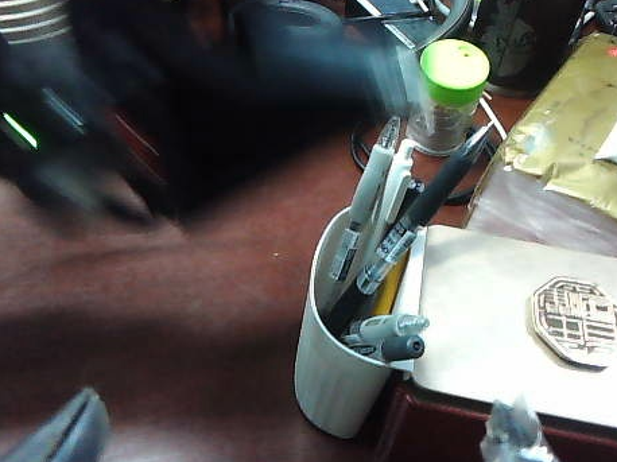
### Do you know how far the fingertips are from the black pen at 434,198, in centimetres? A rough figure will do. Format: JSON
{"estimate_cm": 20}

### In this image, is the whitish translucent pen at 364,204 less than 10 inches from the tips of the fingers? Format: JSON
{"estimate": true}

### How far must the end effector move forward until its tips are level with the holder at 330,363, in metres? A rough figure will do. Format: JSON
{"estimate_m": 0.13}

